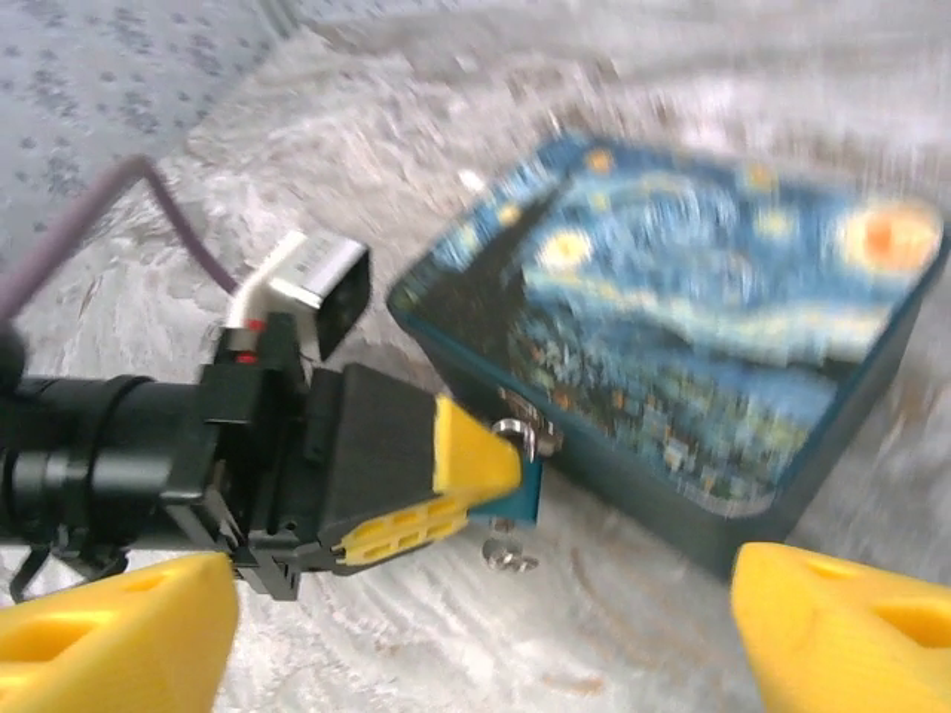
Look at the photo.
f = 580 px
### what's the forward distance to the painting-print box at (x=702, y=315) from the fingertips along the gripper's axis
Give it in inches. No need to be exact. Leave out the unit.
4

### The painting-print box at (x=702, y=315), relative to the gripper: left side or right side?
right

